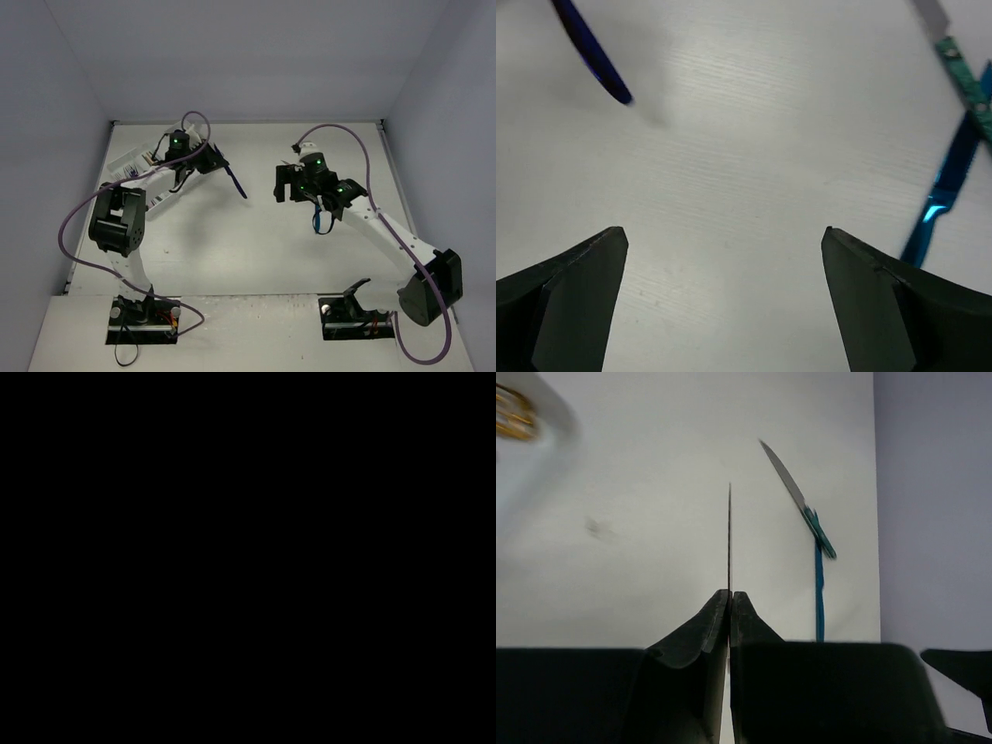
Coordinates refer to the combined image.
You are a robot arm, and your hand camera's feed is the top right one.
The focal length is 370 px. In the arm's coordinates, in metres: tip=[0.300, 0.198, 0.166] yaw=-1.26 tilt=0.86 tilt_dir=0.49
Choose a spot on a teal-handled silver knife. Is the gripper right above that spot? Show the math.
Teal-handled silver knife: pixel (973, 87)
Spot straight below the gripper: (765, 206)
Offset right in the image: about 0.153 m
Offset up in the image: about 0.087 m
Image right, in the arm's axes = (cos(yaw), sin(yaw)) = (cos(-1.26), sin(-1.26)) = (0.306, -0.952)
Image up, in the arm's axes = (-sin(yaw), cos(yaw)) = (0.952, 0.306)
Move = offset right * image right + offset up * image up = 0.153 * (0.306, -0.952) + 0.087 * (0.952, 0.306) = (0.130, -0.119) m
New position = tip + move = (0.300, 0.198) + (0.130, -0.119) = (0.430, 0.079) m
Distance to move = sqrt(0.130^2 + (-0.119)^2) = 0.176 m
Lined up (within 0.02 m)? 0.176 >= 0.02, so no
